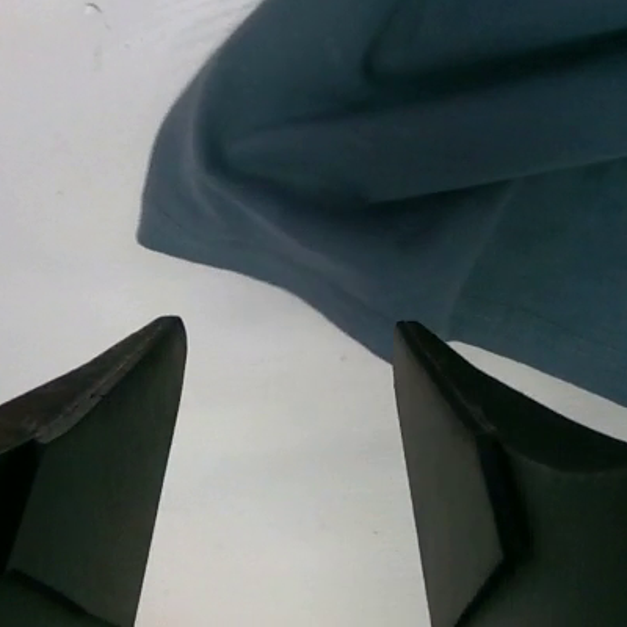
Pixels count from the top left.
**How far does the camera sit from the cloth @ x=514, y=124? Reply in plain English.**
The depth is 17 cm.

**does the gripper need to shift right to line up with the cloth @ x=514, y=124
(yes/no)**
Yes

